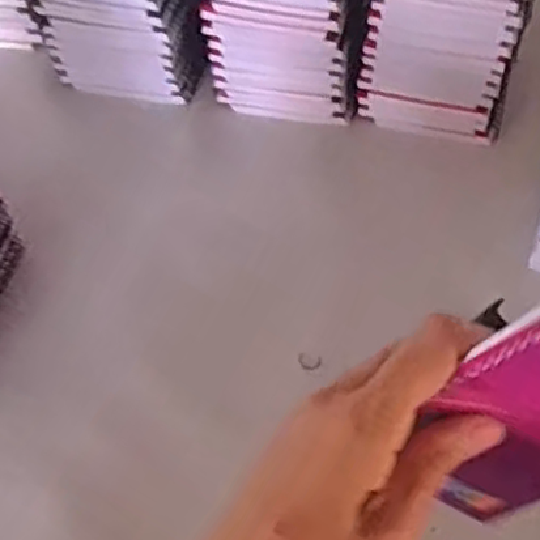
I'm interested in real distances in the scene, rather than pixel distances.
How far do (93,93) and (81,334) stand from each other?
0.19m

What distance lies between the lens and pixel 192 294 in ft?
1.65

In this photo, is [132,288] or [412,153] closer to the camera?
[132,288]

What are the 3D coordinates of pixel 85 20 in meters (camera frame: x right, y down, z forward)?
(-0.117, -0.160, 0.538)

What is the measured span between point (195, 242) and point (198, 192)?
39 millimetres

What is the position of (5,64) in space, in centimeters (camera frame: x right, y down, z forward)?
(-18.5, -14.6, 60.5)

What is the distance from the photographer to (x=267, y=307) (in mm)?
506

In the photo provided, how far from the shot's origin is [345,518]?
26.4cm

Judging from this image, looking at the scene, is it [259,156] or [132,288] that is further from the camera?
[259,156]

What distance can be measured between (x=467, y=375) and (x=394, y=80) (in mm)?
299

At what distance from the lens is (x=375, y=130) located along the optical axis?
556 mm

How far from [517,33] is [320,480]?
1.042 feet

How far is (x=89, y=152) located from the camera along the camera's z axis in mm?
569

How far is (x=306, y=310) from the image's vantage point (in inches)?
20.10

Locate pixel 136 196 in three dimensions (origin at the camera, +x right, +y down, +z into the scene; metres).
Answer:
(-0.085, -0.047, 0.542)

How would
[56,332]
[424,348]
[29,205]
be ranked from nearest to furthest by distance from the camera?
[424,348] → [56,332] → [29,205]

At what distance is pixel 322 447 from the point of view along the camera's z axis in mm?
270

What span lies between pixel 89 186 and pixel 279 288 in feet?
0.47

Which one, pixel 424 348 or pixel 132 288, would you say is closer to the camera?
pixel 424 348

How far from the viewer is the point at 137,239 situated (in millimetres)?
516

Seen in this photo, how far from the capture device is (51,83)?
1.946 feet

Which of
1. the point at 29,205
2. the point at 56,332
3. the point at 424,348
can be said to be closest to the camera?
the point at 424,348

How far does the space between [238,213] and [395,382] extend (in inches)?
11.23
